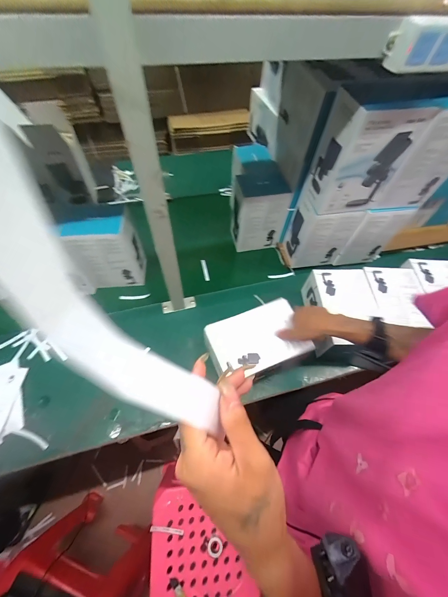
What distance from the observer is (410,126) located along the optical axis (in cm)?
43.0

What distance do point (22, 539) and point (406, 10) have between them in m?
1.788

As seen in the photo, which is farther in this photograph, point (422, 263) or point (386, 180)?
point (422, 263)

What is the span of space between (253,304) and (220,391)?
0.556m

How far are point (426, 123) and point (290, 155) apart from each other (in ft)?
1.344

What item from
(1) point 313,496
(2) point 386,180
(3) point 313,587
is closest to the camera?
(3) point 313,587

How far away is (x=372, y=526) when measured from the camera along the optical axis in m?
0.224

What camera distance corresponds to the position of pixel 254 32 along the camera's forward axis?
0.285m

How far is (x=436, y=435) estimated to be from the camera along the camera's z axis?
0.205 m

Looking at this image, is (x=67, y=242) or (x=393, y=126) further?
(x=67, y=242)

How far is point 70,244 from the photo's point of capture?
1.927ft

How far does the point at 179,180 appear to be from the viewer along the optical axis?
127.8cm

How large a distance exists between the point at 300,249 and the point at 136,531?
1.212 m

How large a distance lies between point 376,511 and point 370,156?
1.844ft

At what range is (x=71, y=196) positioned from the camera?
873 mm

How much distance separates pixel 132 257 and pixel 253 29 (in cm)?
54.5

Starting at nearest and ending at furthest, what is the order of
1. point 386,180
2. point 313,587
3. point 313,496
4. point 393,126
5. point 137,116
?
1. point 313,587
2. point 137,116
3. point 313,496
4. point 393,126
5. point 386,180

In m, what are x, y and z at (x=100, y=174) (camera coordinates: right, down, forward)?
(-0.644, -0.648, 1.243)

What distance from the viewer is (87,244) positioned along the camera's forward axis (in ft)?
1.970

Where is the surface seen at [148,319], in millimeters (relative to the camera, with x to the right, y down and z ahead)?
(-223, 61, 702)

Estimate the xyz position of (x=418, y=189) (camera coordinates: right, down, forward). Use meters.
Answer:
(0.457, -0.255, 0.561)

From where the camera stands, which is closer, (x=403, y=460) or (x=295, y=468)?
(x=403, y=460)

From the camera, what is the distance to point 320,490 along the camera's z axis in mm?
331
